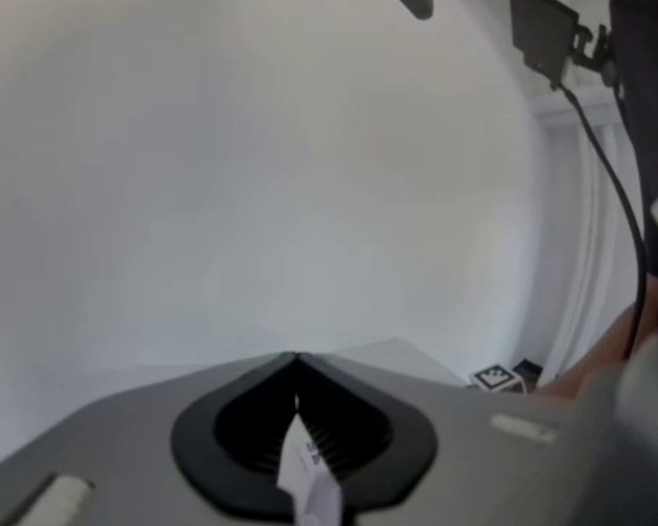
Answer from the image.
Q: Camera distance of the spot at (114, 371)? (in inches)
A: 13.8 in.
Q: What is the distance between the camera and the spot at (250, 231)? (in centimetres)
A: 43.2 cm.
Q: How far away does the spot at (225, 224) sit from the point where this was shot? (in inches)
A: 16.0 in.
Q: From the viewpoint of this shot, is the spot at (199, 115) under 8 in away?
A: Nope.
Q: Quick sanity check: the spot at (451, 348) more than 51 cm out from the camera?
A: Yep.
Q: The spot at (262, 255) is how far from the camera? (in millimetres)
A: 453 mm.
